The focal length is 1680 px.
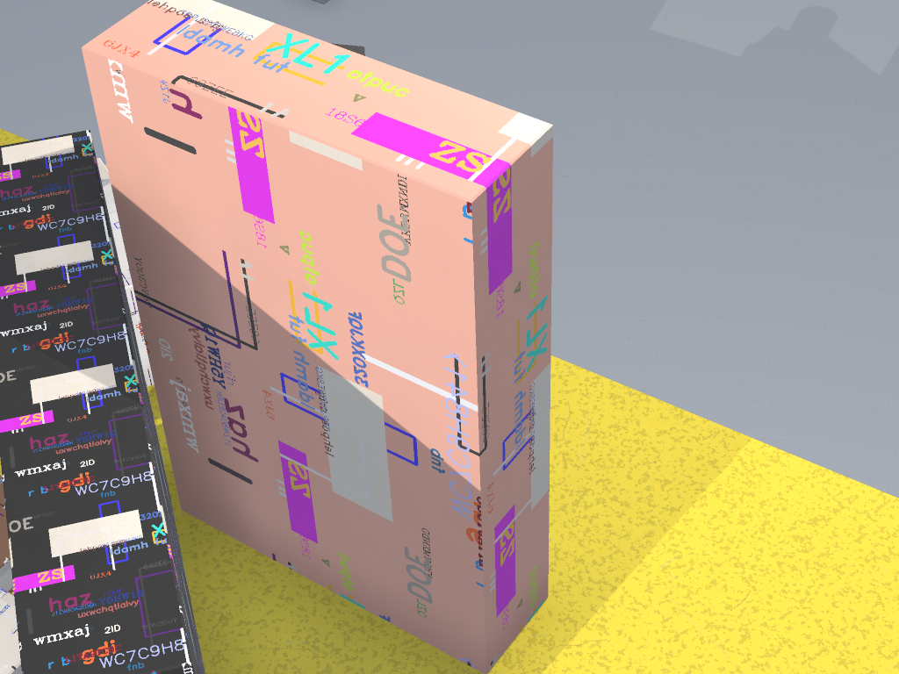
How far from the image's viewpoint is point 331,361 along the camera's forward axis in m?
0.714

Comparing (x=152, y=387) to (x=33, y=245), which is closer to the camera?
(x=33, y=245)

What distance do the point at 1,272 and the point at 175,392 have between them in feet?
0.471

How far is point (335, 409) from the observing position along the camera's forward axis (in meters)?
0.734

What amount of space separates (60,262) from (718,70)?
200.7cm

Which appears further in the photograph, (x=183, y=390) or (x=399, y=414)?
(x=183, y=390)

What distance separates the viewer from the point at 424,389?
2.251ft

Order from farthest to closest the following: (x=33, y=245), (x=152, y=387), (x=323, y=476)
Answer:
1. (x=152, y=387)
2. (x=323, y=476)
3. (x=33, y=245)

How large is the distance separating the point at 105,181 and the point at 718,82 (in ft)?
5.654

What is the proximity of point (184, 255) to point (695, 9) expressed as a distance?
2.094 meters

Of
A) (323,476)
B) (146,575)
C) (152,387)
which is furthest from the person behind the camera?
(152,387)

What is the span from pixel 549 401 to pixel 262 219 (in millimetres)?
151

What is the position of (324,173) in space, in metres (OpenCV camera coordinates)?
(-0.048, -0.062, 0.640)

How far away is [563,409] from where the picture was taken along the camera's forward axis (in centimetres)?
92.3

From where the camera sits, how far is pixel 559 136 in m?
2.465

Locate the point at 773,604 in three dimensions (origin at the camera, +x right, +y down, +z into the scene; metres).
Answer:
(0.159, 0.131, 0.822)

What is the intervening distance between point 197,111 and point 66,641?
0.222m

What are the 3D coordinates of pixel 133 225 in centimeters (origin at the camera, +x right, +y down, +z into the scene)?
(-13.9, -4.9, 74.1)

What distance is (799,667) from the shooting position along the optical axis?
0.794 m

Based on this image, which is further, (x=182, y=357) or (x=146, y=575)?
(x=182, y=357)

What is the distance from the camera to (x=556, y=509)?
34.29 inches

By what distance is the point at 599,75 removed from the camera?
8.452 ft

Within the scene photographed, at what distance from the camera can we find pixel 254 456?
2.626 ft
